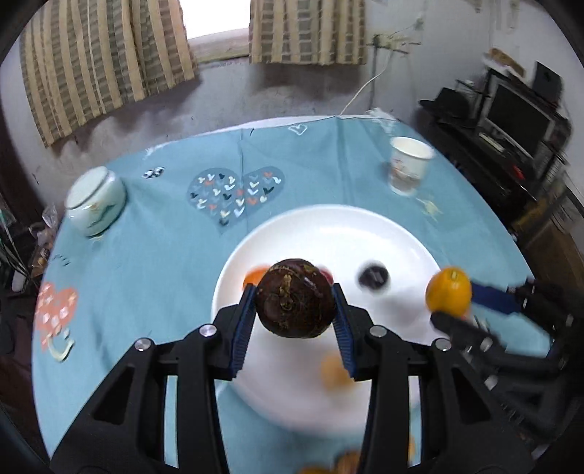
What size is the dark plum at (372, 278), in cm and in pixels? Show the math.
Physical size ≈ 3.0 cm
Edges: (368, 289), (380, 264)
Apparent size = √((380 - 368)² + (289 - 264)²) = 28 px
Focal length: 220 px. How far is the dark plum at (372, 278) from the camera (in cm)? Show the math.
Distance = focal length × physical size / apparent size = 220 × 3.0 / 28 = 23.6 cm
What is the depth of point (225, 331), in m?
0.080
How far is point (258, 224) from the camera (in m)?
0.311
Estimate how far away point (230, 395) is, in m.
0.171
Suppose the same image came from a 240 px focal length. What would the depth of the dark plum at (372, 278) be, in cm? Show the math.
Distance = focal length × physical size / apparent size = 240 × 3.0 / 28 = 25.7 cm
